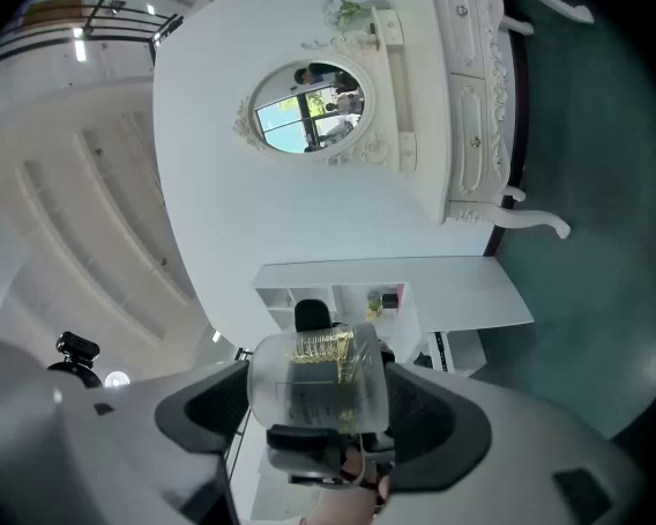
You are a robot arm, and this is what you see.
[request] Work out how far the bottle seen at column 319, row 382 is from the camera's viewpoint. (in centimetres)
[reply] 8.6
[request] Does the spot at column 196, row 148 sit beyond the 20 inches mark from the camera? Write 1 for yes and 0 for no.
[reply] 1
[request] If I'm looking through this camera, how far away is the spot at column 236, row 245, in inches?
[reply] 53.7
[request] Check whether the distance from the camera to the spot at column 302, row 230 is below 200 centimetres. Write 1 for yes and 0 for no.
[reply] 1
